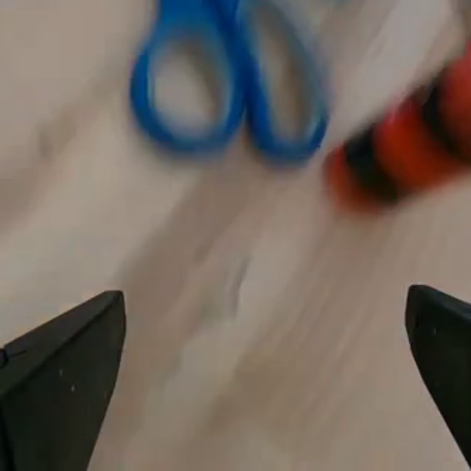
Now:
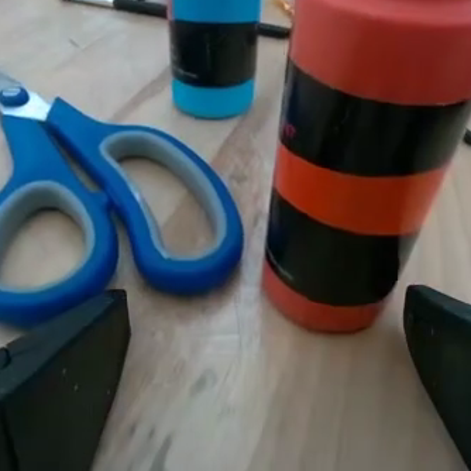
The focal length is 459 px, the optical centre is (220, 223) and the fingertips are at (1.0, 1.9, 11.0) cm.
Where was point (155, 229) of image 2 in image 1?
[271, 108]
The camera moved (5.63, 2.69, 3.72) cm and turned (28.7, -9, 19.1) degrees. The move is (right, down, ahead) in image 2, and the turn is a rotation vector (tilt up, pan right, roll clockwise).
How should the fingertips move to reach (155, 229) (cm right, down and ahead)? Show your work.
Same point in image 1: (271, 108)
Lens distortion: small
Corrected for the turn = (271, 108) rotated by (-28.7, 9, -19.1) degrees = (343, 316)
Parallax in x = 343 − 155 = 188 px
Pixels from centre = 343 − 220 = 123 px
Depth = (focal length × move right − pixels from centre × move ahead) ÷ parallax = (459 × 5.63 − 123 × 3.72) ÷ 188 = (2584.17 − 457.56) ÷ 188 = 2126.61 ÷ 188 = 11.3 cm
Right of the camera = (x − centre x) × depth ÷ focal length = (155 − 220) × 11.3 ÷ 459 = -1.6 cm
Down from the camera = (y − centre y) × depth ÷ focal length = (229 − 223) × 11.3 ÷ 459 = 0.1 cm
Offset = (right, down, depth) − fingertips = (-1.6, 0.1, 11.3) − (1.0, 1.9, 11.0) = (-2.6, -1.8, 0.3) cm
Between the fingers? maybe
